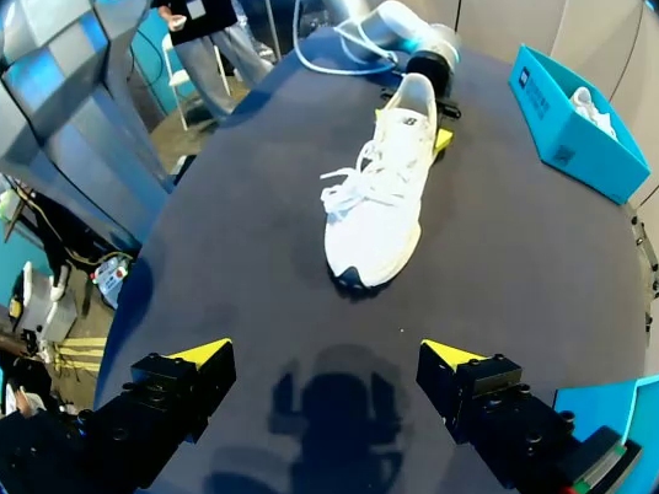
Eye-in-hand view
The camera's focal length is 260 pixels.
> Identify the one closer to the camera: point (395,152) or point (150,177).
point (395,152)
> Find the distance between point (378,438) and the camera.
~215 mm
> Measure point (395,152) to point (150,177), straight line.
~664 mm
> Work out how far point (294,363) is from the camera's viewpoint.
~259 mm
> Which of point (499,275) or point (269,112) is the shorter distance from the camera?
point (499,275)
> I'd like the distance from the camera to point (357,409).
~231 mm
